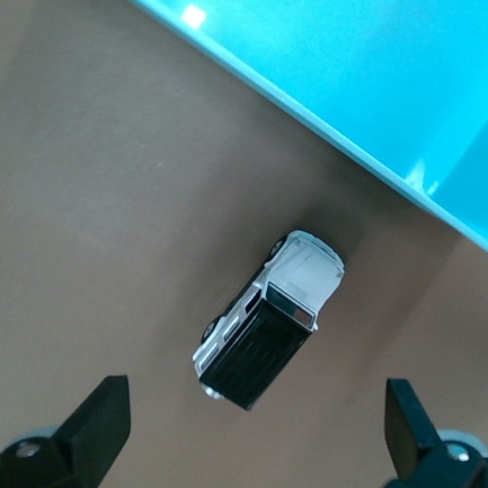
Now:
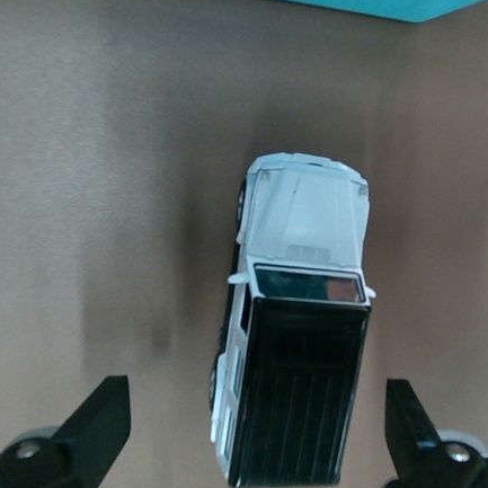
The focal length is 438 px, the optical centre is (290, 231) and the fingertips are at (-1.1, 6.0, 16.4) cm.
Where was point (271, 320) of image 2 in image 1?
[263, 313]
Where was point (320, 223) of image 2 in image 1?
[310, 280]
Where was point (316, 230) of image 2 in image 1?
[306, 282]
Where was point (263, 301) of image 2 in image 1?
[264, 302]
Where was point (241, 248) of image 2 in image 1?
[265, 269]
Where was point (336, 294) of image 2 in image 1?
[299, 318]
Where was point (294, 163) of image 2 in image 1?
[314, 244]
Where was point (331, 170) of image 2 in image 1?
[330, 257]
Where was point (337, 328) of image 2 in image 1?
[291, 334]
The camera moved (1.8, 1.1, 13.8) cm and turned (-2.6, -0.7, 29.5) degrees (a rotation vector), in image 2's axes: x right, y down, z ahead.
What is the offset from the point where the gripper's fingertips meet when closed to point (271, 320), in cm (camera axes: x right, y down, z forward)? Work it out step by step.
Same point in image 1: (263, 313)
Lens distortion: small
Without the rotation = (263, 313) rotated by (2.6, 0.7, -29.5) degrees = (307, 295)
Parallax in x = 307 - 271 = 36 px
Pixels from centre = 307 - 290 = 17 px
Depth = (focal length * move right - pixels from centre * move ahead) / parallax = (438 * 1.8 - 17 * 13.8) / 36 = (788.4 - 234.6) / 36 = 553.8 / 36 = 15.4 cm
Right of the camera = (x - centre x) * depth / focal length = (271 - 290) * 15.4 / 438 = -0.7 cm
Down from the camera = (y - centre y) * depth / focal length = (320 - 231) * 15.4 / 438 = 3.1 cm
From the fingertips = (right, down, depth) - fingertips = (-0.7, 3.1, 15.4) - (-1.1, 6.0, 16.4) = (0.4, -2.9, -1.0) cm
Is that point where the fingertips would close? no
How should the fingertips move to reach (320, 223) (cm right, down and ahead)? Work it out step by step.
Same point in image 1: (310, 280)
Lens distortion: small
Without the rotation = (310, 280) rotated by (2.6, 0.7, -29.5) degrees = (332, 243)
Parallax in y = 243 - 223 = 20 px
Pixels from centre = 243 - 231 = 12 px
Depth = (focal length * move down - pixels from centre * move ahead) / parallax = (438 * 1.1 - 12 * 13.8) / 20 = (481.8 - 165.6) / 20 = 316.2 / 20 = 15.8 cm
Right of the camera = (x - centre x) * depth / focal length = (320 - 290) * 15.8 / 438 = 1.1 cm
Down from the camera = (y - centre y) * depth / focal length = (223 - 231) * 15.8 / 438 = -0.3 cm
From the fingertips = (right, down, depth) - fingertips = (1.1, -0.3, 15.8) - (-1.1, 6.0, 16.4) = (2.2, -6.3, -0.6) cm
Is that point where the fingertips would close? no
